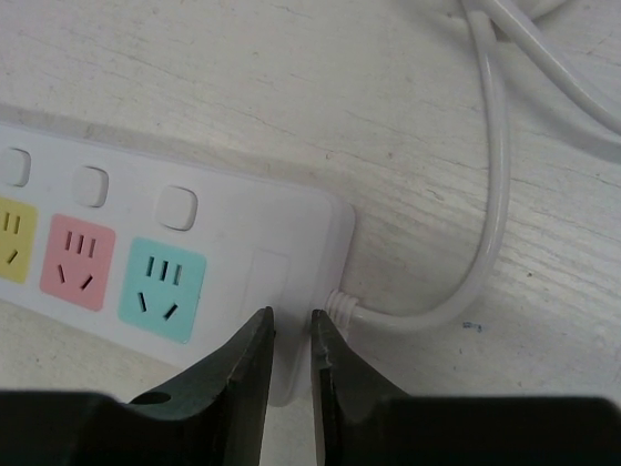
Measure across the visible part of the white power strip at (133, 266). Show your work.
Physical size ≈ 7.4 cm
Edge pixels: (117, 342), (156, 159)
Size in pixels = √((156 − 117)² + (342 − 159)²) = 187 px
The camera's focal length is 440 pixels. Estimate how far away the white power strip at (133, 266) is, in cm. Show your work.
Distance = focal length × physical size ÷ size in pixels = 440 × 7.4 ÷ 187 = 17.4 cm
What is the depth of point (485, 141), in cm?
15.8
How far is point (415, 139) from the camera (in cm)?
16.5
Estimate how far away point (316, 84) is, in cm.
17.6
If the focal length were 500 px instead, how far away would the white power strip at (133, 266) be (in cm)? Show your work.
Distance = focal length × physical size ÷ size in pixels = 500 × 7.4 ÷ 187 = 19.8 cm
